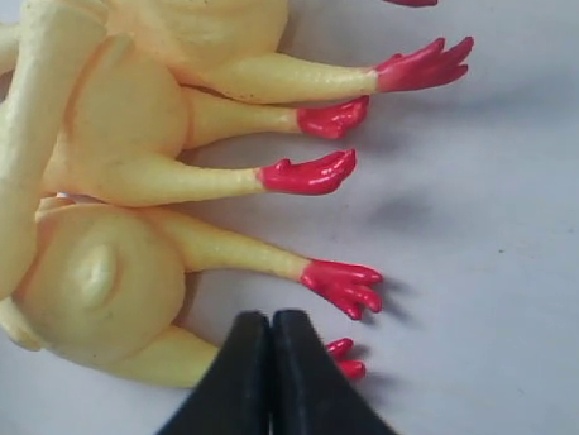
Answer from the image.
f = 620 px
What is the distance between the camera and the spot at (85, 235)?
Looks like 29 centimetres.
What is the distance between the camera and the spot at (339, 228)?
Looks like 32 centimetres.
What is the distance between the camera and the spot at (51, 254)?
Looks like 28 centimetres.
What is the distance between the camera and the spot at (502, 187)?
Looks like 30 centimetres.
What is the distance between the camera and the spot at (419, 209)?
Looks like 31 centimetres.
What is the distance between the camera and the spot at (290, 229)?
Looks like 33 centimetres.
